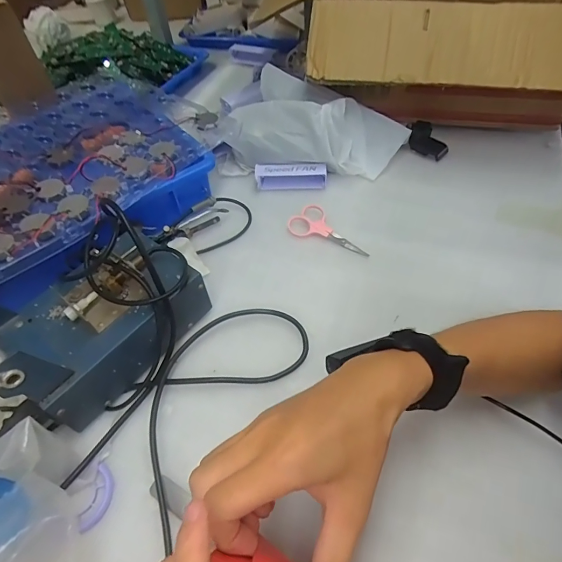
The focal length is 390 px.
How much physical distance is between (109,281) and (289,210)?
0.26m

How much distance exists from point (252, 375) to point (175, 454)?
0.10m

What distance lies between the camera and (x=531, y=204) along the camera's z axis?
20.98 inches

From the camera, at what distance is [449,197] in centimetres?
54.8

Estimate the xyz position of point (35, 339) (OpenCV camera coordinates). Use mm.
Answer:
(-223, 53, 358)

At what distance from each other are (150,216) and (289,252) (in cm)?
17.8

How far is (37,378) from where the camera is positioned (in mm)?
304

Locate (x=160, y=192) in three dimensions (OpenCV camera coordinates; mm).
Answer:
(-146, -107, 477)

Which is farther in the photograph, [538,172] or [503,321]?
[538,172]

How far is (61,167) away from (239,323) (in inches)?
11.33

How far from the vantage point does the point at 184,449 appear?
1.191 feet

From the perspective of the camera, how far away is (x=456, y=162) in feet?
1.95

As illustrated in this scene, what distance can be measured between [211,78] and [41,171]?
1.515 feet

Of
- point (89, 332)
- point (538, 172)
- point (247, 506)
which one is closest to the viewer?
point (247, 506)

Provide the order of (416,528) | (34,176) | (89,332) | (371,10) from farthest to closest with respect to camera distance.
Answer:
(371,10), (34,176), (89,332), (416,528)

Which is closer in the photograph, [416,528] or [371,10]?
[416,528]

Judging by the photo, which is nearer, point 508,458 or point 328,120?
point 508,458

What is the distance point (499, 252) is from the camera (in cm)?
46.9

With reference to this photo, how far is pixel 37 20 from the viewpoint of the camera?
82.4 centimetres

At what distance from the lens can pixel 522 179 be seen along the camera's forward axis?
567 mm

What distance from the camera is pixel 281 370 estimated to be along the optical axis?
406 millimetres

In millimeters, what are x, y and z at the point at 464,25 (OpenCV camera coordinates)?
(246, -341, 526)

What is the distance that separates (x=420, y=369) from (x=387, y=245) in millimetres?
245
